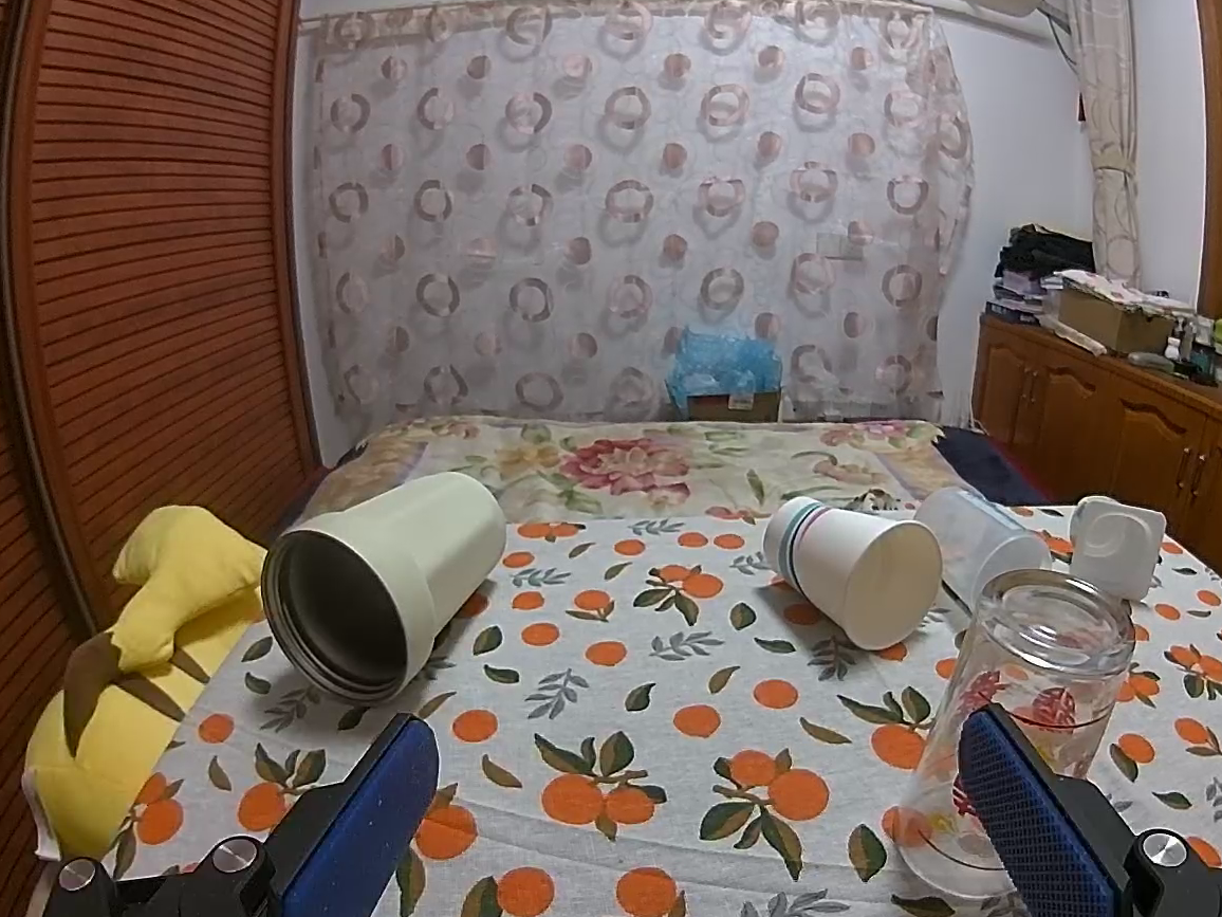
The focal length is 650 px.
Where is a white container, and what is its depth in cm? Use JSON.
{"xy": [868, 569], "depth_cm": 30.7}
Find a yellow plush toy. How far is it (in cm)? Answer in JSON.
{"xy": [192, 564], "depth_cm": 45.7}
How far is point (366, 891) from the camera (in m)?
0.076
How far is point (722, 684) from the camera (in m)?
0.307
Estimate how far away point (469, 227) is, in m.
1.868
